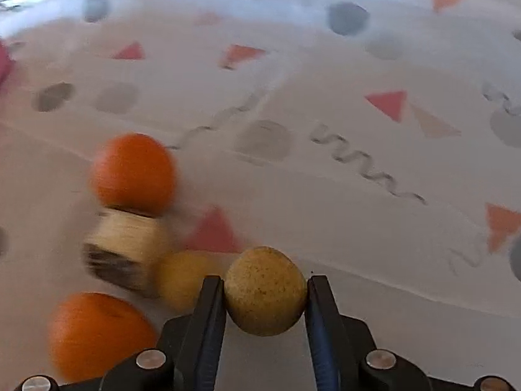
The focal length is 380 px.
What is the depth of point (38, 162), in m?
0.199
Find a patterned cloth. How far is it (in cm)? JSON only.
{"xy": [508, 181], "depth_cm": 16.8}
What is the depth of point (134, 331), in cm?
11.7
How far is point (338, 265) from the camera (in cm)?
15.3
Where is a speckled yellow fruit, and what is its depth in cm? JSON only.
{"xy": [264, 285], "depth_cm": 10.6}
